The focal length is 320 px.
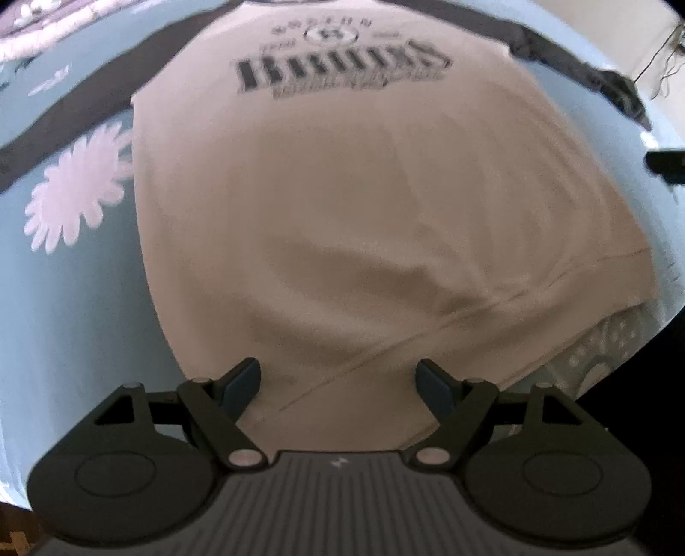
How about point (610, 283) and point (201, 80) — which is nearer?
point (610, 283)

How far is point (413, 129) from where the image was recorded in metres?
0.228

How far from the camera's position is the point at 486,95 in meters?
0.255

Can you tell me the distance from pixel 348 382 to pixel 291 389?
0.098 feet

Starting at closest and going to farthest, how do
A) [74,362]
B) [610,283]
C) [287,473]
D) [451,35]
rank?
[287,473] < [74,362] < [610,283] < [451,35]

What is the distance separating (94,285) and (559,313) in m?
0.322

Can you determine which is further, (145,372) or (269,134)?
(269,134)

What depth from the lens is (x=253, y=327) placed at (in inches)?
6.55

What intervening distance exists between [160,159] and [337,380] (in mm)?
204

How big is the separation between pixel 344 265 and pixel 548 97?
330mm

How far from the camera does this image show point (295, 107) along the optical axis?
0.230 meters

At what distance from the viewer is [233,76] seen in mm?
244

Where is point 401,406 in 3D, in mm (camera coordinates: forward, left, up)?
(158, -33, -62)

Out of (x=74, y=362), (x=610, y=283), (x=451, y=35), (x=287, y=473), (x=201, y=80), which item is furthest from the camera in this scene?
(x=451, y=35)

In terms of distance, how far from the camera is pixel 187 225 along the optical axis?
0.185m

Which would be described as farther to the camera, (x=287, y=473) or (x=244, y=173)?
(x=244, y=173)

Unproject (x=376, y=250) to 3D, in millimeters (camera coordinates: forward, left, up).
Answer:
(186, -22, 22)

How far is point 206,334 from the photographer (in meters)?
0.162

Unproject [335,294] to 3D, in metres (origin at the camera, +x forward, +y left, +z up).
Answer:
(0.176, 0.002, -0.003)

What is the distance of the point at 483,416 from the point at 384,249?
128 millimetres

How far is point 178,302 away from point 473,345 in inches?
6.65

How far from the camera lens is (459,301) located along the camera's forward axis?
0.577 feet

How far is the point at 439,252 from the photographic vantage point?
18.8 cm
